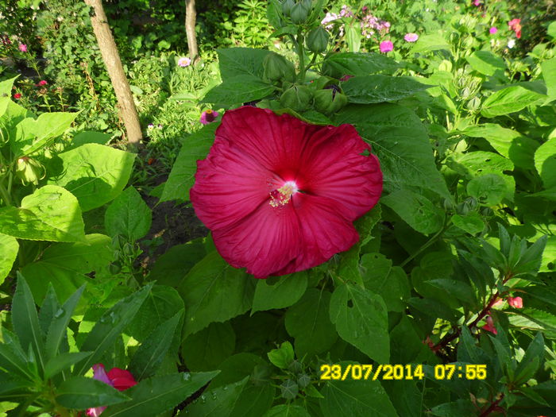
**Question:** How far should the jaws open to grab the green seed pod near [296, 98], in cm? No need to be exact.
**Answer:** 3 centimetres

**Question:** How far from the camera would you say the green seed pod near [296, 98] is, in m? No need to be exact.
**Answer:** 0.49 metres

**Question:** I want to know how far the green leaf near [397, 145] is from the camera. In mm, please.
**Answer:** 493 millimetres

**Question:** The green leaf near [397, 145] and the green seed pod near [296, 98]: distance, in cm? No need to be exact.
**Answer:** 12 centimetres

